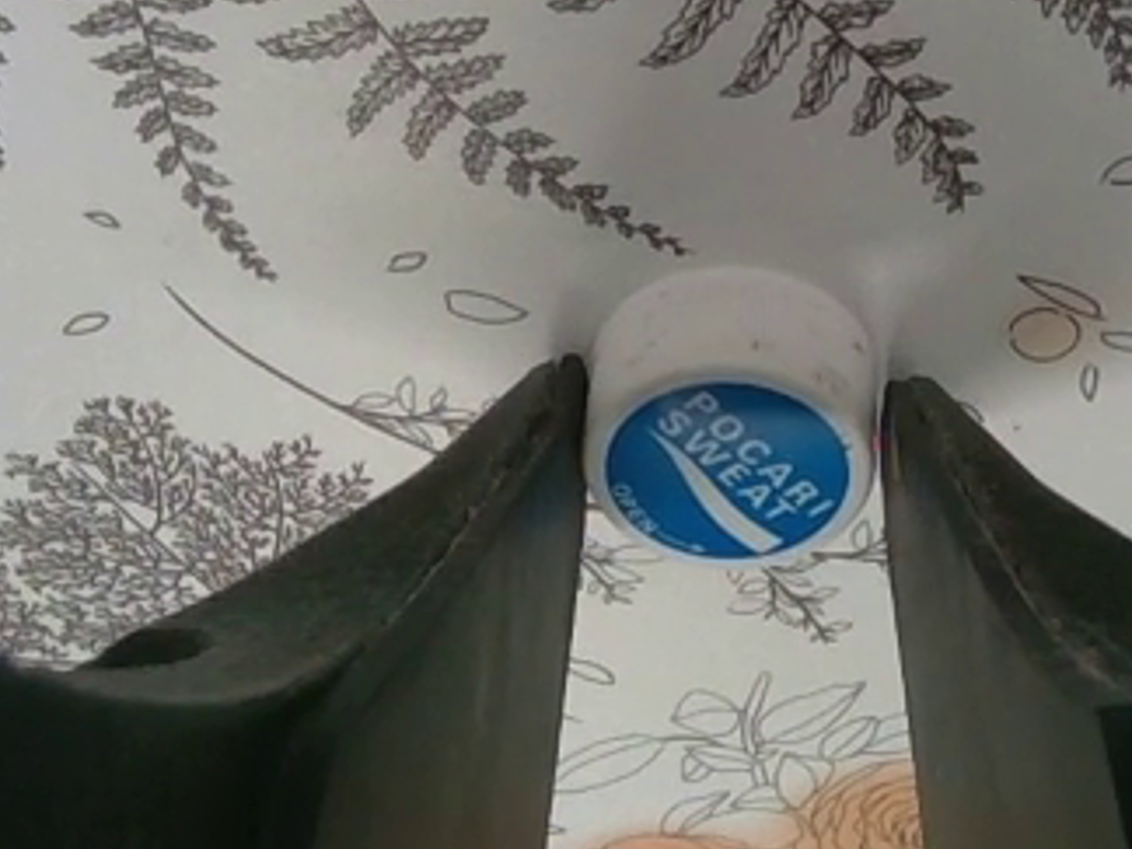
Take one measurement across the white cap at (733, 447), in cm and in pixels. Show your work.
True size ≈ 3.0 cm
Edge pixels: (733, 270), (733, 560)
Size in the image = 560 − 270 = 290 px
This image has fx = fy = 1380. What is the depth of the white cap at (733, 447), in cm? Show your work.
Distance from the camera = focal length × true size / size in the image = 1380 × 3.0 / 290 = 14.3 cm
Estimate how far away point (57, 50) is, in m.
0.129
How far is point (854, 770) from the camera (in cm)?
18.8
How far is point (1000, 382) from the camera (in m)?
0.148
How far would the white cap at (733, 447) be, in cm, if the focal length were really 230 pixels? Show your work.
Distance from the camera = focal length × true size / size in the image = 230 × 3.0 / 290 = 2.4 cm
